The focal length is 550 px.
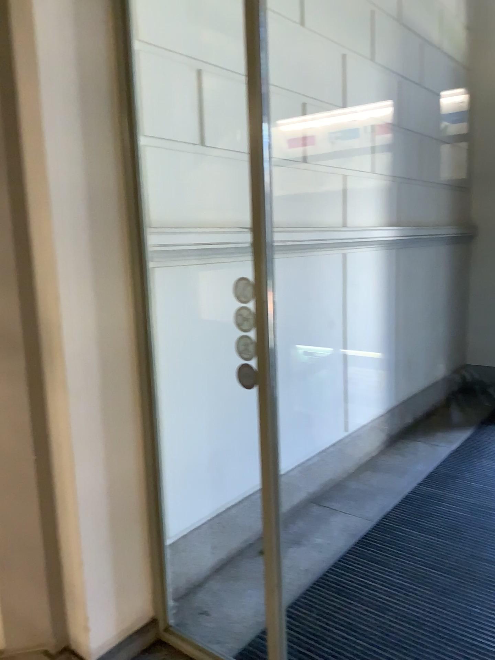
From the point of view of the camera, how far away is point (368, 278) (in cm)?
429

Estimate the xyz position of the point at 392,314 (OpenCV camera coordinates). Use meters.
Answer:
(1.23, -0.07, 4.64)

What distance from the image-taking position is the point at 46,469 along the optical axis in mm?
2221

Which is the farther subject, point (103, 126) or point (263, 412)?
point (103, 126)

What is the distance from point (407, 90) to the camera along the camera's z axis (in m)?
4.48

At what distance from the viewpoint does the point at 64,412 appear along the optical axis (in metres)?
2.14

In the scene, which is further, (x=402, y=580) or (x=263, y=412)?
(x=402, y=580)

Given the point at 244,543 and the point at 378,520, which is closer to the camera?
the point at 244,543

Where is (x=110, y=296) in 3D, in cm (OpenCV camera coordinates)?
(-55, -11, 222)

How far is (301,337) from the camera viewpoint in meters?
3.58

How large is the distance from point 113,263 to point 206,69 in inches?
46.6

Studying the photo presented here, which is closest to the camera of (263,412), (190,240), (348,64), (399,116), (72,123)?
(263,412)

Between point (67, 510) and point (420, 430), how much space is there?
11.8 feet

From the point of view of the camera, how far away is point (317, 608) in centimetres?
263

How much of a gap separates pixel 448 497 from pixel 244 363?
2.34m

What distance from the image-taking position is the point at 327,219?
376 centimetres

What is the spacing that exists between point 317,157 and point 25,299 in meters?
2.18

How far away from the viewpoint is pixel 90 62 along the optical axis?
6.73 ft

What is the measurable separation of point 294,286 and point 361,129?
140 centimetres

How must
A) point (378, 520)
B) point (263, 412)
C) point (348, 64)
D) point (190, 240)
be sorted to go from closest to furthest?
point (263, 412)
point (190, 240)
point (378, 520)
point (348, 64)

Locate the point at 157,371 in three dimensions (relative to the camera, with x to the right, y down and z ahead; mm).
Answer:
(-425, 231, 2613)

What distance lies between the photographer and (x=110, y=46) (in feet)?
6.93

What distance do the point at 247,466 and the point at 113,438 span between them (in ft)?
3.81
